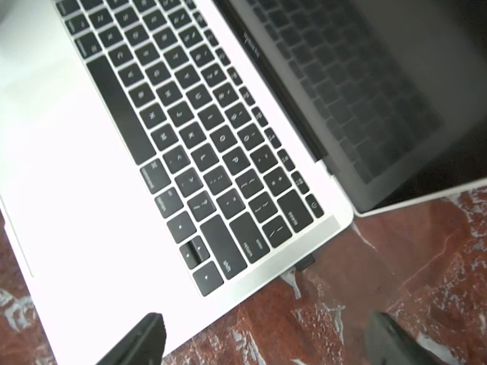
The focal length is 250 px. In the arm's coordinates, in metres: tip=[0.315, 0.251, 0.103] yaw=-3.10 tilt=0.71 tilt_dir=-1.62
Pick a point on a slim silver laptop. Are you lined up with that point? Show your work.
Slim silver laptop: pixel (194, 109)
Spot straight below the gripper: (256, 291)
Error right in the picture ≈ -0.051 m
Error up in the picture ≈ 0.123 m
Picture right, in the arm's axes = (cos(yaw), sin(yaw)) = (cos(-3.10), sin(-3.10)) = (-0.999, -0.042)
Picture up, in the arm's axes = (-sin(yaw), cos(yaw)) = (0.042, -0.999)
Move = error right * picture right + error up * picture up = -0.051 * (-0.999, -0.042) + 0.123 * (0.042, -0.999) = (0.056, -0.121) m
Goal = tip + move = (0.315, 0.251) + (0.056, -0.121) = (0.371, 0.130) m
Length of the move = sqrt(0.056^2 + (-0.121)^2) = 0.133 m
Lined up (within 0.02 m)? 0.133 >= 0.02, so no
